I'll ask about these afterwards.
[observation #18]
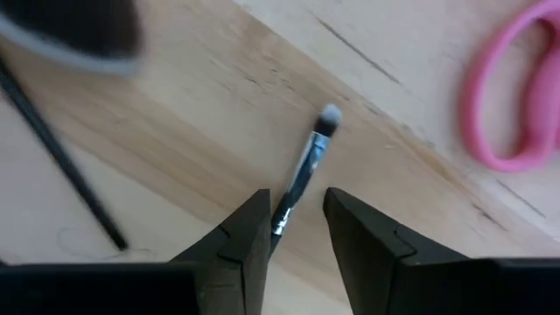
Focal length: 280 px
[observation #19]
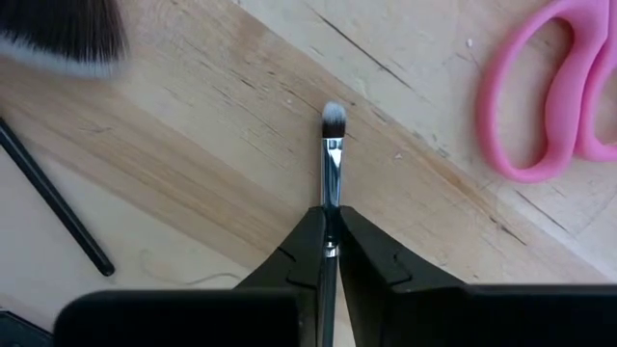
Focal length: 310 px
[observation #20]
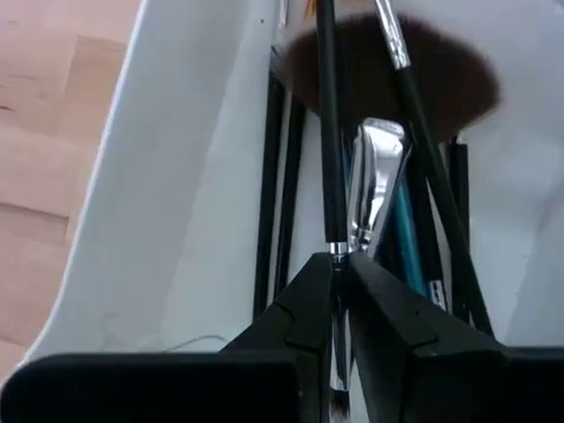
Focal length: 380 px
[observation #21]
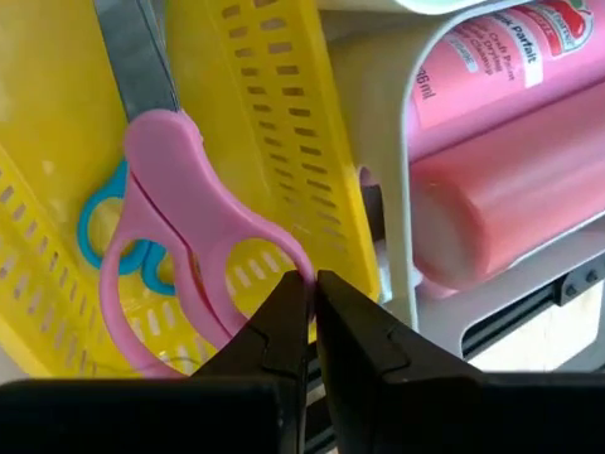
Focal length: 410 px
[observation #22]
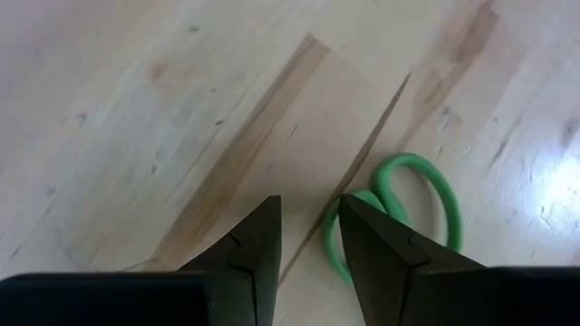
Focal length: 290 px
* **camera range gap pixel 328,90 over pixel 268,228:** 3.8 cm
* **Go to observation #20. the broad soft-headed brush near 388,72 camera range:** 11.7 cm
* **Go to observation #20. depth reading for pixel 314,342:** 6.0 cm
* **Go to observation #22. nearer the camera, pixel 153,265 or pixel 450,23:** pixel 153,265
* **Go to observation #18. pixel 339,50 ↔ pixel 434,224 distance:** 8.7 cm
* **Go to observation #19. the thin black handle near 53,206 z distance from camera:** 10.3 cm
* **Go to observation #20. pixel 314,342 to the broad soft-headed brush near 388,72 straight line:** 9.1 cm
